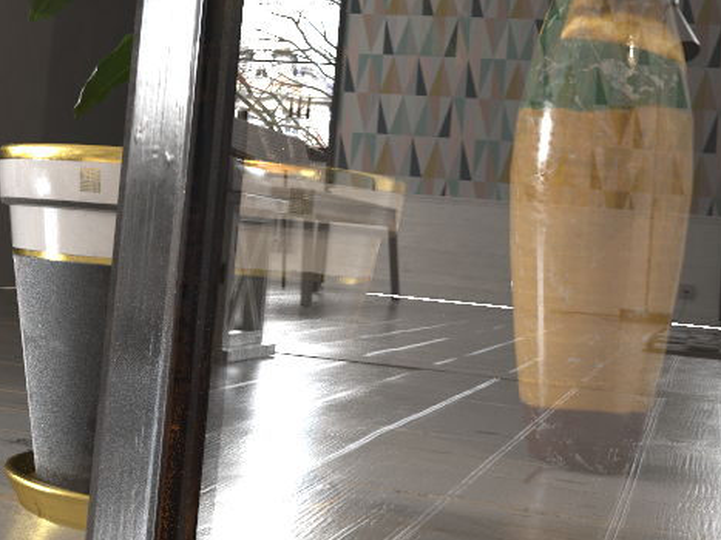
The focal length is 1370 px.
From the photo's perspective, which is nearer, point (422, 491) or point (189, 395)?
point (422, 491)

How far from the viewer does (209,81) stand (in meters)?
0.57

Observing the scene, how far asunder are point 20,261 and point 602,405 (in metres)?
0.83

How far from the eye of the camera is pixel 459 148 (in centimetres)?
41

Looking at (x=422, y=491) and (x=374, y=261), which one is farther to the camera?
(x=374, y=261)

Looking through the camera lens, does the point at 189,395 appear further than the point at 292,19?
Yes

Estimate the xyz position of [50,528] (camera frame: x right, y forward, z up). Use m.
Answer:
(-0.24, 1.07, -0.20)

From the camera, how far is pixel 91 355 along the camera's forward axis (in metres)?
1.06

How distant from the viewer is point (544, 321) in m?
0.37

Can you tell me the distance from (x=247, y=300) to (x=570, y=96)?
0.20m

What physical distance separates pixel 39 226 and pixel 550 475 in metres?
0.77

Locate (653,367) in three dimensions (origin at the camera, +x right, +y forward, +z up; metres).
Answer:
(0.07, 0.34, -0.02)

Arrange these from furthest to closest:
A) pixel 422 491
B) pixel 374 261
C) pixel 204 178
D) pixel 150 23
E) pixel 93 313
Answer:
pixel 93 313
pixel 150 23
pixel 204 178
pixel 374 261
pixel 422 491

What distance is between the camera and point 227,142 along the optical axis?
1.83ft

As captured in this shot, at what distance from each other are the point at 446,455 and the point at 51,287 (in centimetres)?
72

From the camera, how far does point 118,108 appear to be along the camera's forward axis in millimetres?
5292

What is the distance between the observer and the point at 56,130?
4.82 meters

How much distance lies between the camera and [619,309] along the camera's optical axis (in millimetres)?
350

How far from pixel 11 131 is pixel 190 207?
4.12m

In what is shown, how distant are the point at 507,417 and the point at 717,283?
0.28 ft

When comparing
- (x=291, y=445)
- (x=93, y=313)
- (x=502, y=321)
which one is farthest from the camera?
(x=93, y=313)

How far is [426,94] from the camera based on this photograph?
17.0 inches

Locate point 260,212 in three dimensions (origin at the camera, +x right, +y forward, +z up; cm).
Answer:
(-4, 53, 2)
